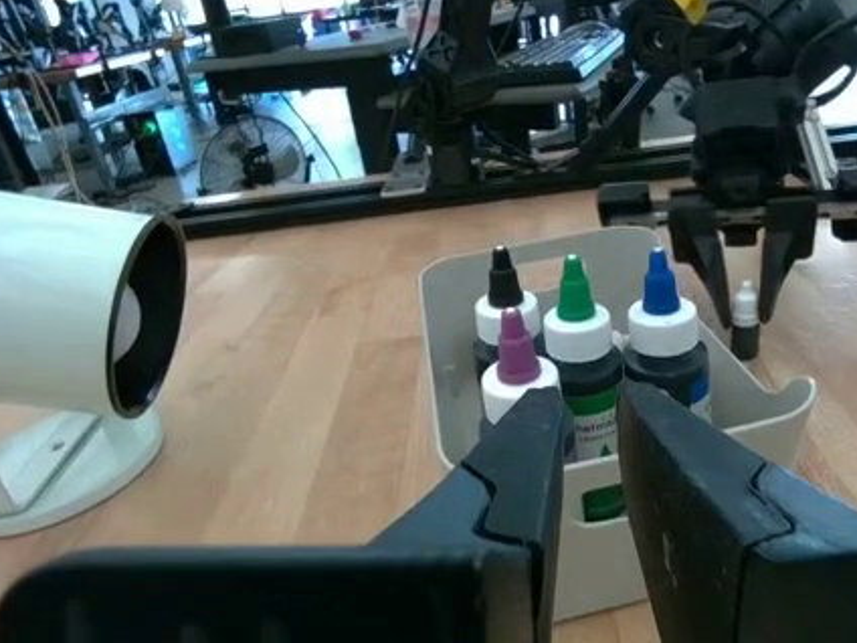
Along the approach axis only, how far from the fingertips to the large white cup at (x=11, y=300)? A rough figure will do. The large white cup at (x=11, y=300): 7 in.
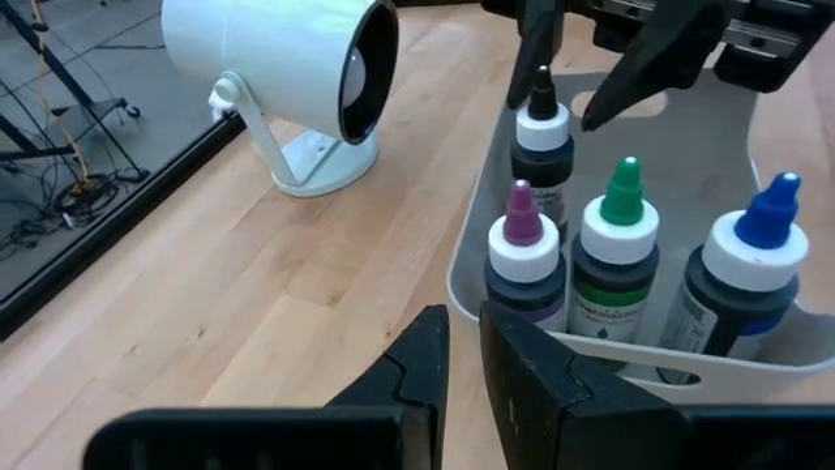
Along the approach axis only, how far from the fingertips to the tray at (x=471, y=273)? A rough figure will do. The tray at (x=471, y=273): 3 in.
